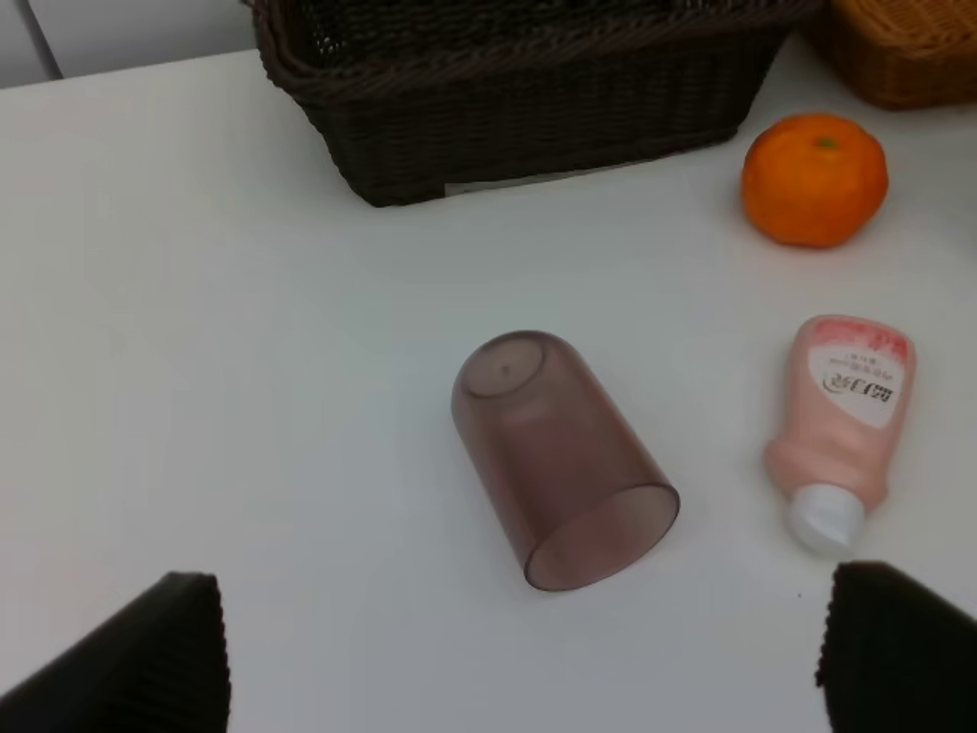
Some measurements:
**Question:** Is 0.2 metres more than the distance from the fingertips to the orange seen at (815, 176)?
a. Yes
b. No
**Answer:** b

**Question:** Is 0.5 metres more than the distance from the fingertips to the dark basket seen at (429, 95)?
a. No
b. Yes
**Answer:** b

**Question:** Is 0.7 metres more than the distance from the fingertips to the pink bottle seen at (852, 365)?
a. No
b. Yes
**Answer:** b

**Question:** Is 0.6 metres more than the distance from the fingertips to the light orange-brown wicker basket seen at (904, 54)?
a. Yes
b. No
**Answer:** a

